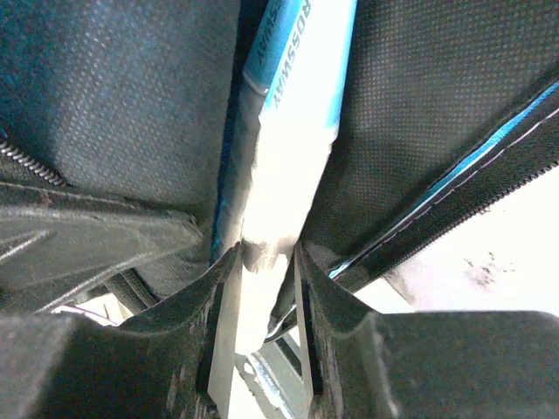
**Find the depth of the surface at [425, 180]. [centimetres] Answer in a sentence.**
The surface at [425, 180] sits 10.9 centimeters from the camera.

**I'd like the distance from the camera to the surface at [475, 154]. [centimetres] Answer in a sentence.**
The surface at [475, 154] lies at roughly 9.5 centimeters from the camera.

**What's the z-distance of the surface at [433, 282] from the camera? [centimetres] Answer in a sentence.**
The camera is separated from the surface at [433, 282] by 12.2 centimeters.

**Could you estimate how far the surface at [247, 212] is from the camera? [centimetres] Answer in a sentence.**
The distance from the camera to the surface at [247, 212] comes out to 14.0 centimeters.

